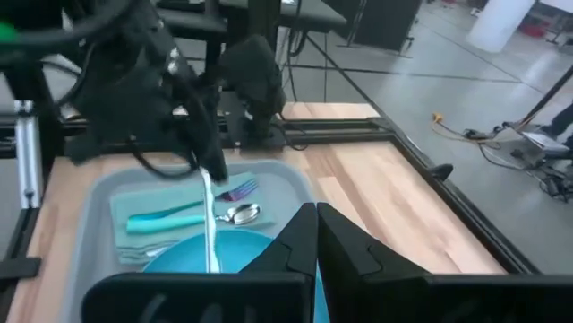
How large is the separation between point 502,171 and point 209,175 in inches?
118.52

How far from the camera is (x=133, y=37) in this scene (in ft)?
0.644

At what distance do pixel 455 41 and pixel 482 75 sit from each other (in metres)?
1.068

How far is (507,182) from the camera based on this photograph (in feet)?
8.004

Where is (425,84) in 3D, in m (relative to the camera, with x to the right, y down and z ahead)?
(1.761, -0.995, 3.695)

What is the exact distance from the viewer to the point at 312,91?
9.467ft

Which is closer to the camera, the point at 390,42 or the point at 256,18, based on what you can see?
the point at 256,18

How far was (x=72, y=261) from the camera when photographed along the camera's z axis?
1.149 ft

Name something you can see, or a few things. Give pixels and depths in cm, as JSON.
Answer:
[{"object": "fork", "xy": [235, 190], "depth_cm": 51.3}, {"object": "napkin", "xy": [134, 205], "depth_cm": 44.7}, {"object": "spoon", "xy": [242, 213], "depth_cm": 47.2}, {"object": "teal handle", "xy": [167, 222], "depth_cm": 42.9}]

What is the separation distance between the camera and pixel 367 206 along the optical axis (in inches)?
22.38

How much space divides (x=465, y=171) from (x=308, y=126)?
222.7 centimetres

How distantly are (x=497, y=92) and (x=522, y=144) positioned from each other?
144.5 centimetres

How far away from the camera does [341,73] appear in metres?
3.387

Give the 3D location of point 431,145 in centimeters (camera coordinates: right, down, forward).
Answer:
(128.5, -15.6, 259.9)

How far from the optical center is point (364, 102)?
9.768 ft

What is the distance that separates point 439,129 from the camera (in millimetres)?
2877

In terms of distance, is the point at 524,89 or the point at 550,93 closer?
the point at 550,93

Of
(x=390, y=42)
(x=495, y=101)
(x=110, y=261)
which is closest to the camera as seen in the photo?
(x=110, y=261)
